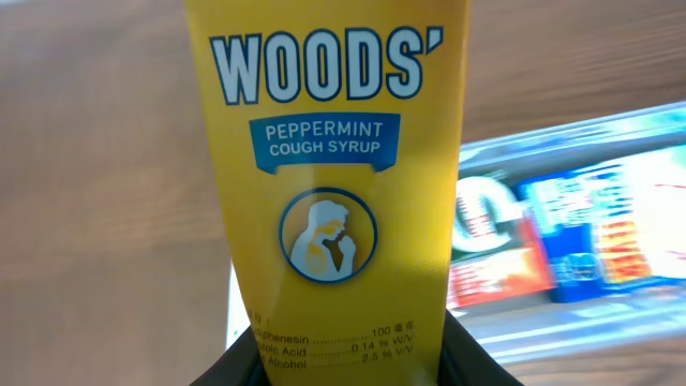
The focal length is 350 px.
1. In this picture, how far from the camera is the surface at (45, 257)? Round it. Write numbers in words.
thirty-four centimetres
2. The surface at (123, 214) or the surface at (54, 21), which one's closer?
the surface at (123, 214)
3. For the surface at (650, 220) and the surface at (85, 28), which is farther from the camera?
the surface at (85, 28)
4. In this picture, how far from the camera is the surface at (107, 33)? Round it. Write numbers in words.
thirty-nine centimetres
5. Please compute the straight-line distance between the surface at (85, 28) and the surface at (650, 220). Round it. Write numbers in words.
fifty-nine centimetres
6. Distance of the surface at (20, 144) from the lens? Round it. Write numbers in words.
thirty-seven centimetres
